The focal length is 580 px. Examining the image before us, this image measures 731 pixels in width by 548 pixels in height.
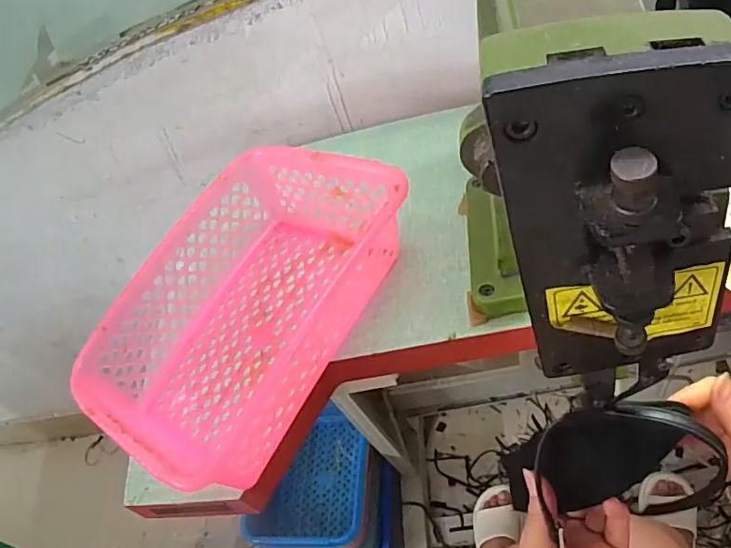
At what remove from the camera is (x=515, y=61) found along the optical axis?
141mm

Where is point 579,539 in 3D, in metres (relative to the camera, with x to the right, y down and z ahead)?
(0.122, 0.166, 0.311)

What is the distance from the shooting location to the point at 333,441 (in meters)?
1.308

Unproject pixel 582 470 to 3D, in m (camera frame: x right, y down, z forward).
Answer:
(0.112, 0.107, 0.281)

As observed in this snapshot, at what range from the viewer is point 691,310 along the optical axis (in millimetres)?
193

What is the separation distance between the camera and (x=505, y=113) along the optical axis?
5.52 inches

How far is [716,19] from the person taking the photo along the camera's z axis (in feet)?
0.424

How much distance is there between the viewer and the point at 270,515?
1.260 meters

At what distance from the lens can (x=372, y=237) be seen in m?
0.561

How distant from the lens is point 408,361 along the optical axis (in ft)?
1.939

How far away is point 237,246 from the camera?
72.0 centimetres
